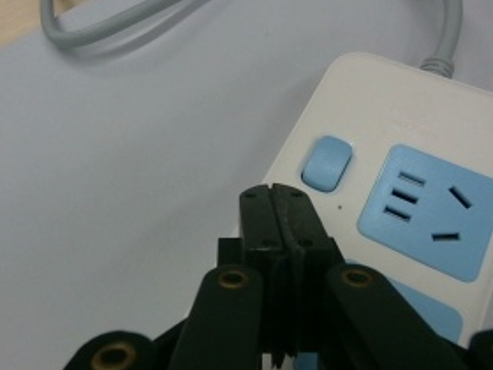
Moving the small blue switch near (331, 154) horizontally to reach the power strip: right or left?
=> Right.
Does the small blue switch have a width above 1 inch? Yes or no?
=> No.
